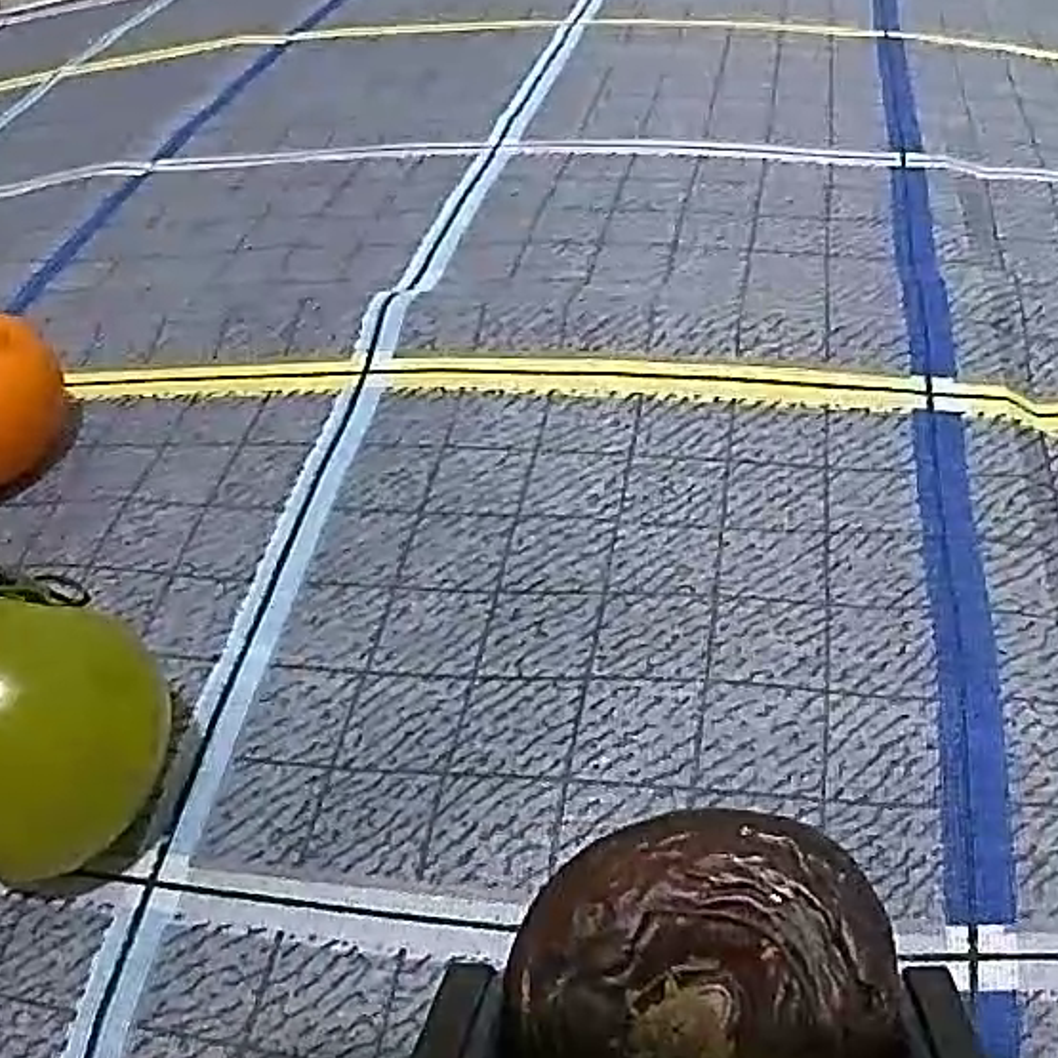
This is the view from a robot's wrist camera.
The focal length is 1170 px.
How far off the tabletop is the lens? 12.2 centimeters
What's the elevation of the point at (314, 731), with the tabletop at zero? 0.0 centimeters
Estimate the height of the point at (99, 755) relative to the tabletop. 2.1 centimeters
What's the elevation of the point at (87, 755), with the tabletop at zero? 2.2 centimeters
